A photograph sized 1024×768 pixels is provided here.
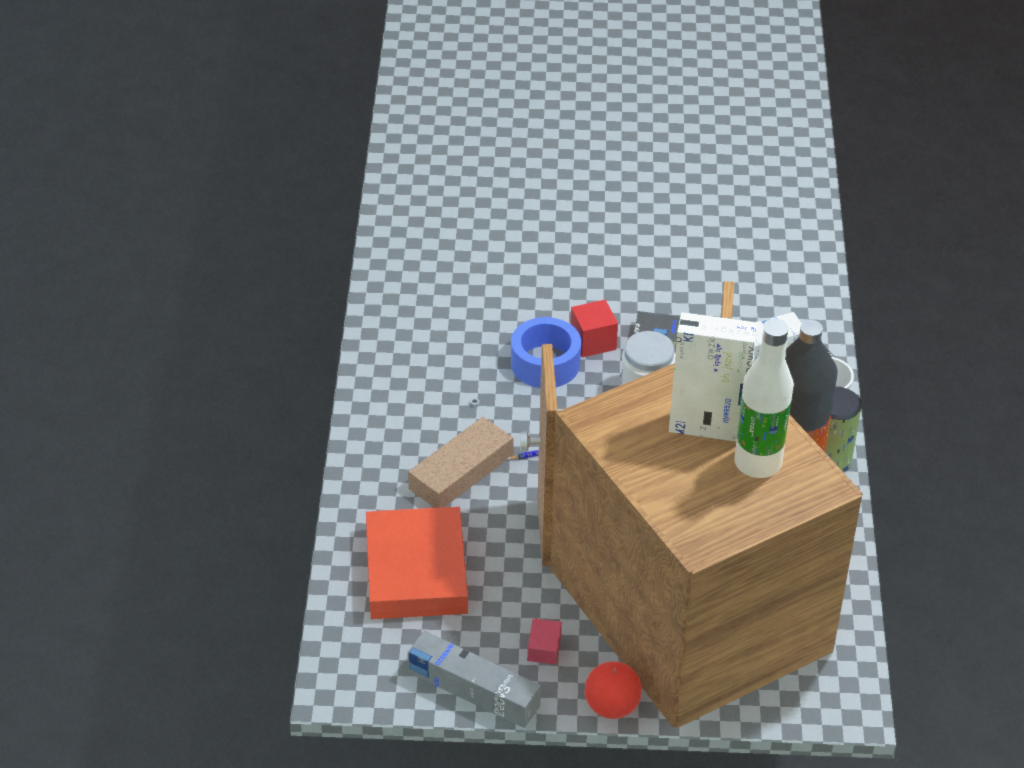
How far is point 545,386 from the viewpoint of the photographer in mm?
2831

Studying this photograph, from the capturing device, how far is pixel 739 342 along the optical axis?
2643 mm

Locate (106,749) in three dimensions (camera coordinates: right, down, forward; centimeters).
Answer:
(-67.3, 60.6, 361.9)

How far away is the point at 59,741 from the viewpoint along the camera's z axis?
3629mm

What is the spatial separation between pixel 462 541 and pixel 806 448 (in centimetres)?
52.1

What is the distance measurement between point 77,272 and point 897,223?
1704 mm

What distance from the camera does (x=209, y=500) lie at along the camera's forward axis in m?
4.011

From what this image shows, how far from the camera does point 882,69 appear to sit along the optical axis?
4.956 m

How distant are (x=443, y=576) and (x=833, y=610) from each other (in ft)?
1.723

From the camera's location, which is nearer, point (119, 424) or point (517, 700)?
point (517, 700)

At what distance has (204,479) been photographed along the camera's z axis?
4.048m

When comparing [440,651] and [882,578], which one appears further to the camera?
[882,578]

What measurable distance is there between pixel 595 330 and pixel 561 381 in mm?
94

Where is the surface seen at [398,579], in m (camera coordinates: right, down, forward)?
(-0.154, 0.265, 2.953)

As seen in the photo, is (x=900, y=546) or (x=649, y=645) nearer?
(x=649, y=645)

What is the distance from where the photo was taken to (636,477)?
2719 mm

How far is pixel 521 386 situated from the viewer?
3.270 metres
